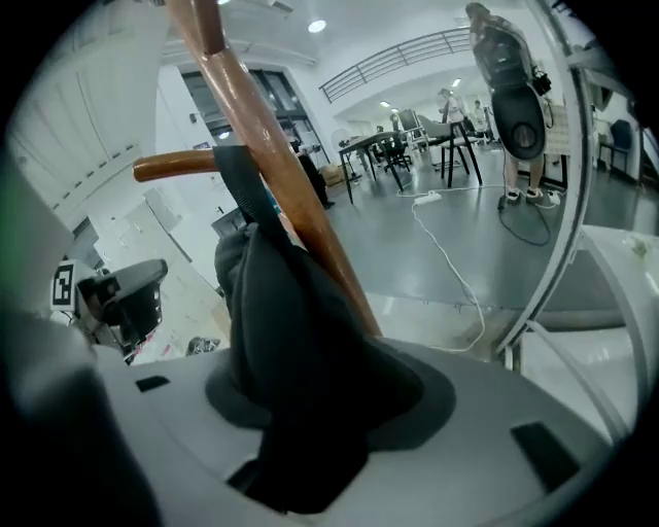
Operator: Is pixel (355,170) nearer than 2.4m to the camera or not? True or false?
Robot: False.
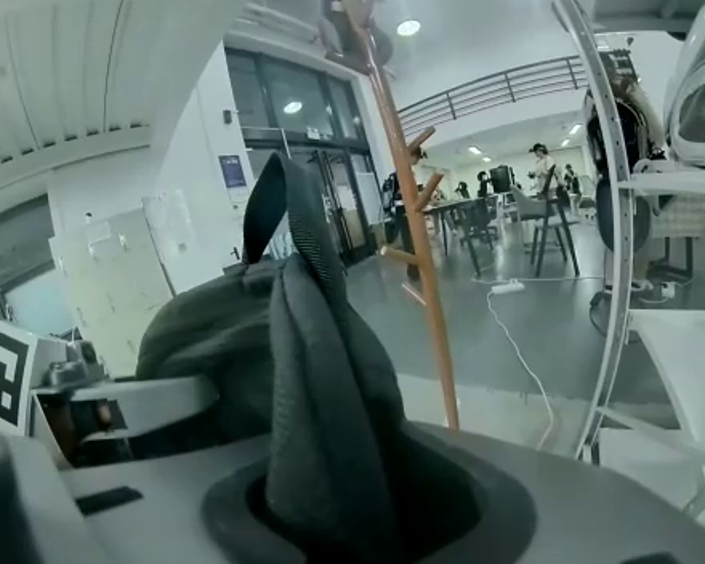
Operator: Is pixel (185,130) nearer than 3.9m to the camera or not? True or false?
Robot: True.
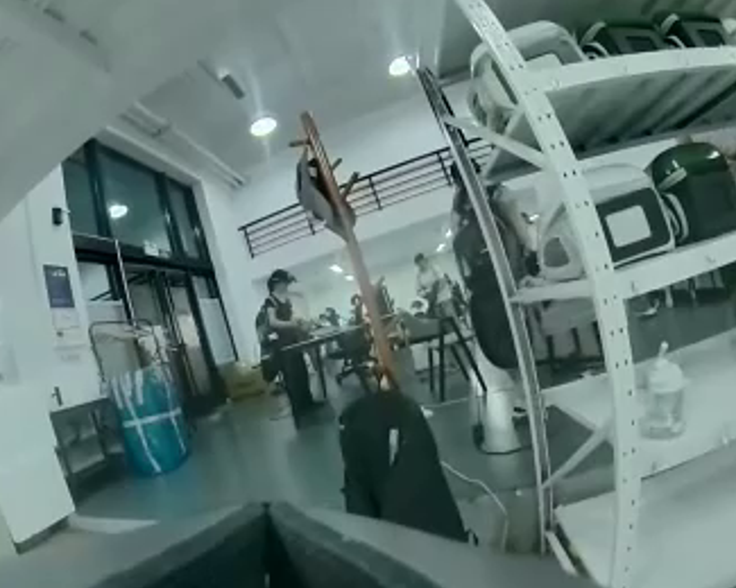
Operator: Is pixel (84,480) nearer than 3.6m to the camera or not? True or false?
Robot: True.
